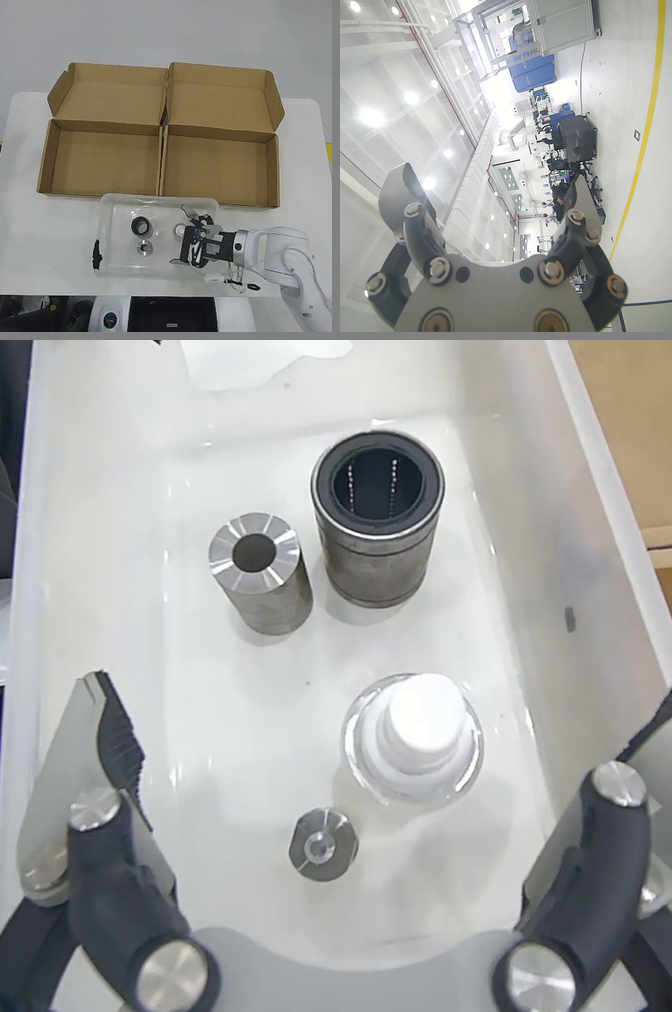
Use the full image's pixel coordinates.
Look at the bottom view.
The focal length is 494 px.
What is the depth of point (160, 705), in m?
0.235
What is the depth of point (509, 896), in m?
0.213
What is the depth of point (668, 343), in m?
0.302
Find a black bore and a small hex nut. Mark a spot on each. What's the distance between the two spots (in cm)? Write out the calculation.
Black bore: pixel (379, 524), depth ≈ 18.6 cm
Small hex nut: pixel (323, 847), depth ≈ 17.3 cm
Difference in the image plane ≈ 11.8 cm
Depth difference = 18.6 - 17.3 = 1.3 cm
Total distance = √(difference in the image plane² + depth difference²) = √(11.8² + 1.3²) = 11.9 cm
